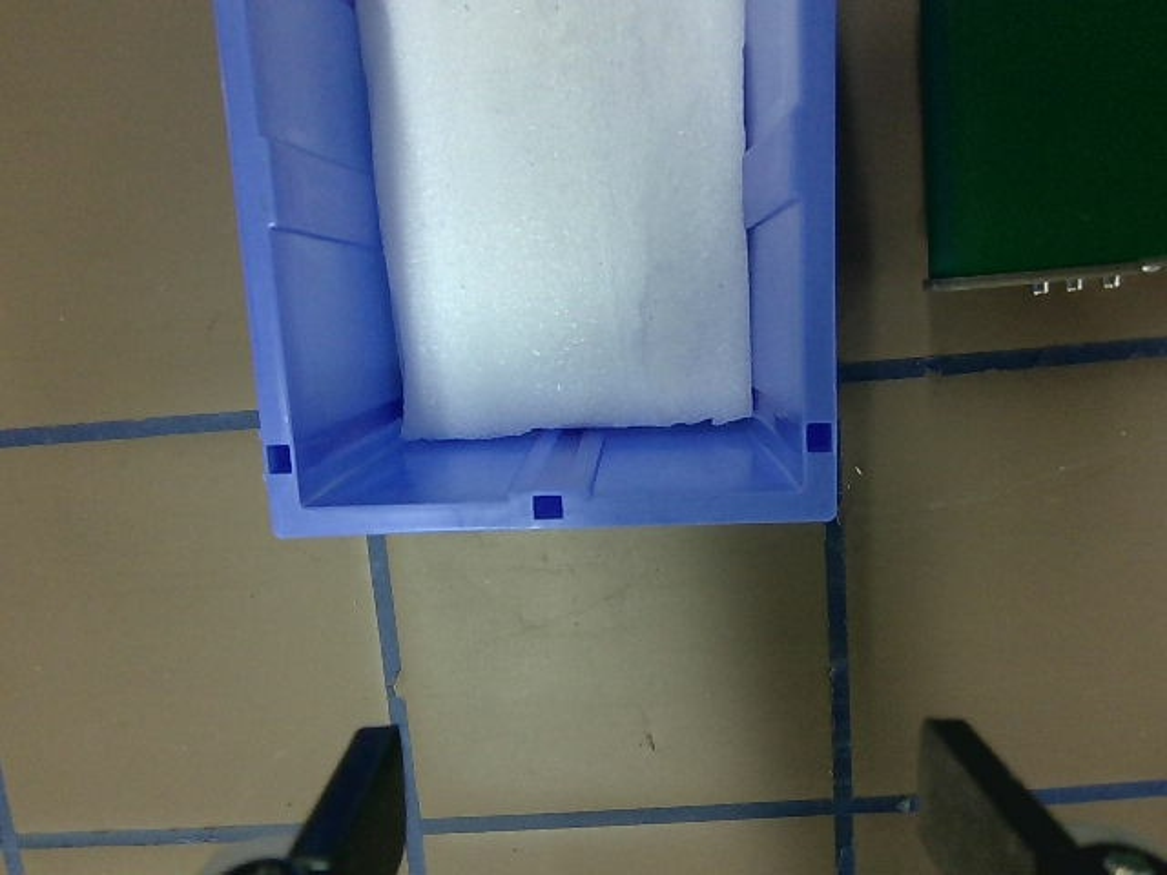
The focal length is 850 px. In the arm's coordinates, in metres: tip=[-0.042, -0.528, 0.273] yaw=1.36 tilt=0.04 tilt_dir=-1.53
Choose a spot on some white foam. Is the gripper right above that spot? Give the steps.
White foam: at (560, 141)
Where the gripper would land: (638, 484)
Error right in the image ≈ -0.032 m
Error up in the image ≈ 0.164 m
Image right, in the arm's axes = (cos(yaw), sin(yaw)) = (cos(1.36), sin(1.36)) = (0.209, 0.978)
Image up, in the arm's axes = (-sin(yaw), cos(yaw)) = (-0.978, 0.209)
Move = error right × image right + error up × image up = -0.032 × (0.209, 0.978) + 0.164 × (-0.978, 0.209) = (-0.167, 0.003) m
Goal = tip + move = (-0.042, -0.528) + (-0.167, 0.003) = (-0.209, -0.525) m
Distance to move = √((-0.167)² + 0.003²) = 0.167 m
Lined up (within 0.02 m)? 0.167 ≥ 0.02, so no
